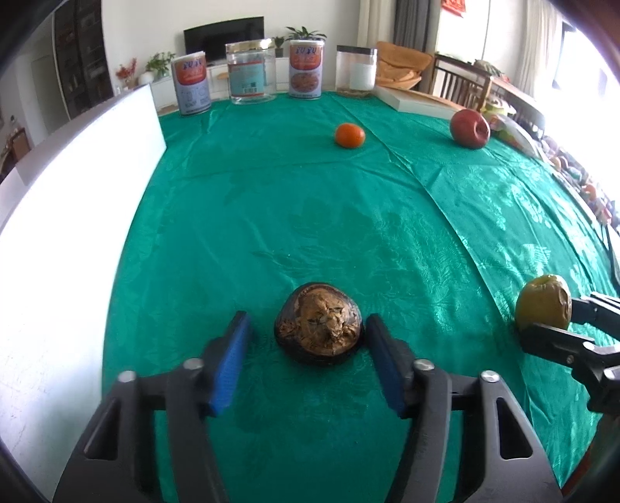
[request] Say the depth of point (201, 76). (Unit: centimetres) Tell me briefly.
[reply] It's 29.8 centimetres away.
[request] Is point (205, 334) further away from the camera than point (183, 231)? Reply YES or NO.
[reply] NO
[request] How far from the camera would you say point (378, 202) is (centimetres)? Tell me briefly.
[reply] Its depth is about 19.1 centimetres.
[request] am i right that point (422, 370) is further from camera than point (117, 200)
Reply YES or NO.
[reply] NO
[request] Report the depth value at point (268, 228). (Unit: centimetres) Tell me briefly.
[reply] Depth: 17.0 centimetres.
